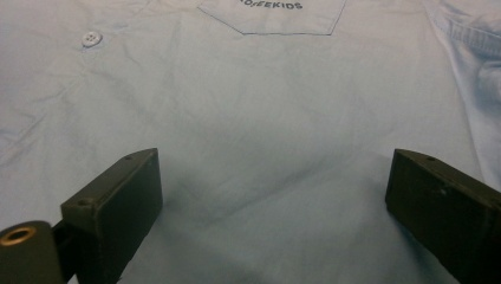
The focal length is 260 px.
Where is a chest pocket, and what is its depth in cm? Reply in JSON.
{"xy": [272, 14], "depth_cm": 15.4}
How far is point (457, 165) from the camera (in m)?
0.101
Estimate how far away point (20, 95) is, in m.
0.136
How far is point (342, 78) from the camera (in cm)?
12.7
